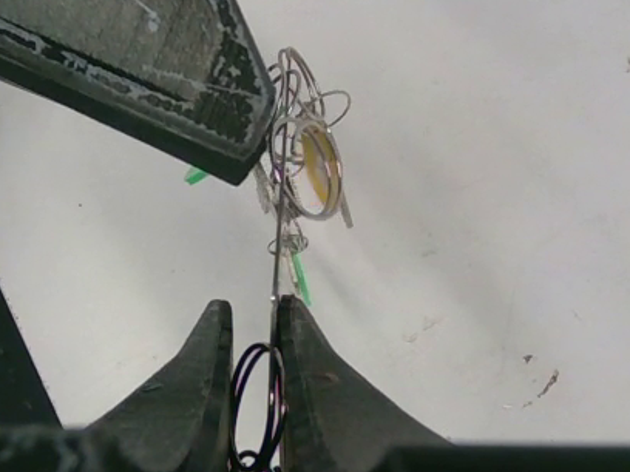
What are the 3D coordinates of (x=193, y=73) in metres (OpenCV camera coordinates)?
(-0.019, -0.025, 0.103)

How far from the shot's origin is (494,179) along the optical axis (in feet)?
1.332

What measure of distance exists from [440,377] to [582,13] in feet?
0.869

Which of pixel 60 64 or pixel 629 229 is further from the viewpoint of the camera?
pixel 629 229

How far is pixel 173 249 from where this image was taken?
40.5 centimetres

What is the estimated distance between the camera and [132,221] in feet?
1.363

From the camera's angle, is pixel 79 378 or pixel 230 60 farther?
pixel 79 378

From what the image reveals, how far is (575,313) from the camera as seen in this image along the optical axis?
1.208 ft

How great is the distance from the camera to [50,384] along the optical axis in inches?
14.73

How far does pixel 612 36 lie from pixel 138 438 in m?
0.451

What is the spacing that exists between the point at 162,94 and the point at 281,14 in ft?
1.309

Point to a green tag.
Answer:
(300, 275)

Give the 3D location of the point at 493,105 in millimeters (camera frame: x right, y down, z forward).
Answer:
(111, -82, 429)

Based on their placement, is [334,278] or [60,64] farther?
[334,278]

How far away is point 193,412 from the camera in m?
0.083

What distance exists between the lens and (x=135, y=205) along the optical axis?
1.379 feet

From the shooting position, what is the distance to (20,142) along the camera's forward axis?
1.477ft

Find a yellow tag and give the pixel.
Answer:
[318, 159]

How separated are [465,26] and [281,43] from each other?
0.125 meters
